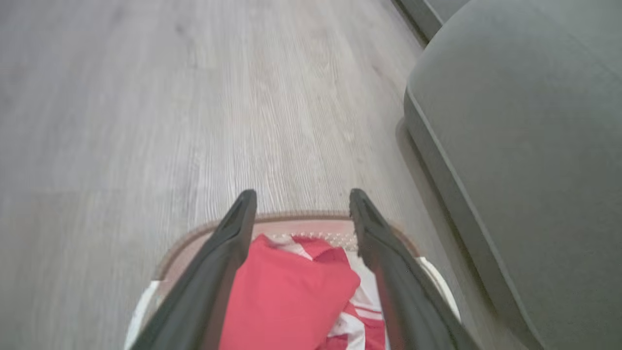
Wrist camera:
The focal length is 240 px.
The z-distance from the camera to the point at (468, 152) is 14.7 inches.
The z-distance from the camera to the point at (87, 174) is 15.9 inches.
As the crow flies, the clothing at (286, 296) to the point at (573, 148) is 14.2 inches.
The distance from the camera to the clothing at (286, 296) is 10.1 inches.
